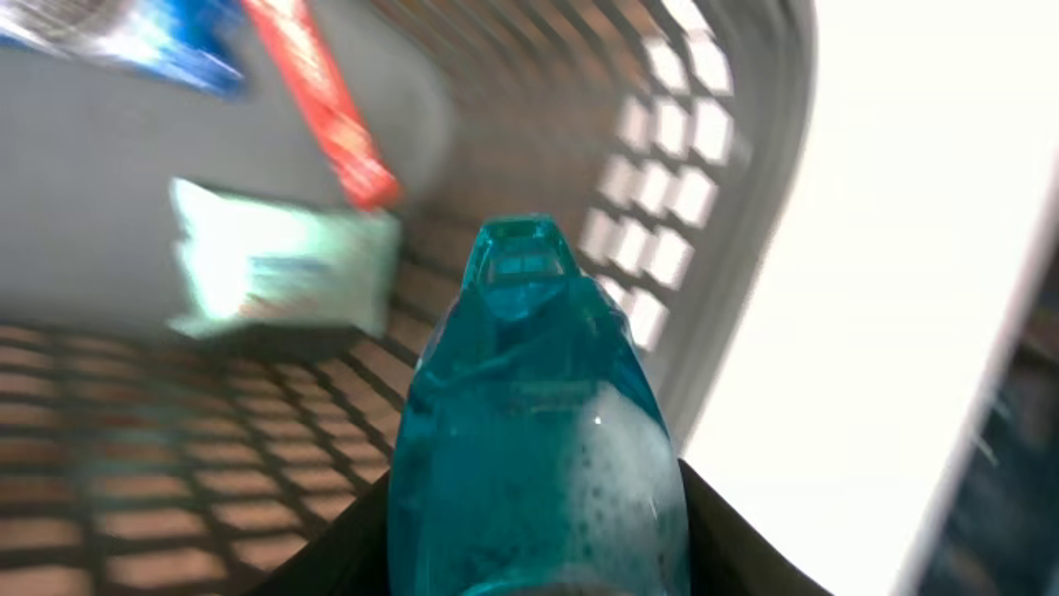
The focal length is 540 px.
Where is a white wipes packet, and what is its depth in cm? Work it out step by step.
Location: (282, 265)
Edges: (176, 256), (389, 290)
Span in the image = √((389 - 176)² + (290 - 256)²) = 216 px
True span ≈ 13.3 cm
Distance from the camera = focal length · true span / span in the image = 540 · 13.3 / 216 = 33.2 cm
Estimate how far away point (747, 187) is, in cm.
26.7
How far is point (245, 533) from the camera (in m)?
0.199
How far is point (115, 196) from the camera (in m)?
0.274
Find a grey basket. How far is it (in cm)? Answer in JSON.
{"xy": [695, 149], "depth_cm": 28.0}
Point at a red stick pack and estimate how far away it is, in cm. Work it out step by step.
Location: (323, 100)
Edges: (301, 110), (347, 87)
Span in the image = √((347 - 301)² + (110 - 87)²) = 51 px
True span ≈ 3.3 cm
Distance from the camera = focal length · true span / span in the image = 540 · 3.3 / 51 = 34.9 cm
